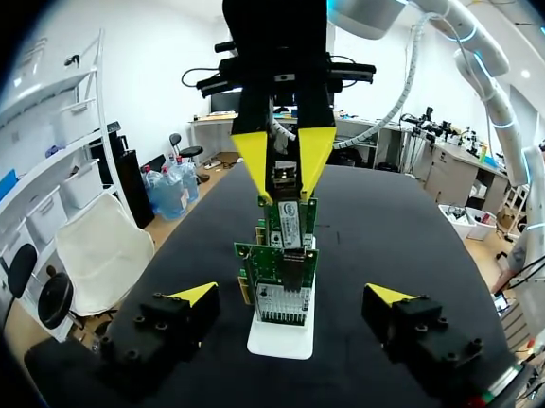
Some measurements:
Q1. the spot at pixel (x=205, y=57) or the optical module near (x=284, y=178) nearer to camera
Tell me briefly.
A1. The optical module near (x=284, y=178) is in front.

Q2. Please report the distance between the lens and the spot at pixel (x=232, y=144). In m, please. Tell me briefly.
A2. It's roughly 3.32 m from the lens.

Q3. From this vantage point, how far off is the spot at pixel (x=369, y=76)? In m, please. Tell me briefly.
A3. It's 0.12 m away.

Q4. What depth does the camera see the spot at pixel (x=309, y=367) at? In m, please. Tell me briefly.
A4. The camera is 0.17 m from the spot at pixel (x=309, y=367).

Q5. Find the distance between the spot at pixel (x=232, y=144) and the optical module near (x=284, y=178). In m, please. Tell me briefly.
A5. ~3.44 m

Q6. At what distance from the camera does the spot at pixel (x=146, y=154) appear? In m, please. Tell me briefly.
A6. The spot at pixel (x=146, y=154) sits about 1.96 m away.

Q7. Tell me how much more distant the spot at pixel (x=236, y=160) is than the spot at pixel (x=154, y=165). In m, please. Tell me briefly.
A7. Around 1.00 m, I think.

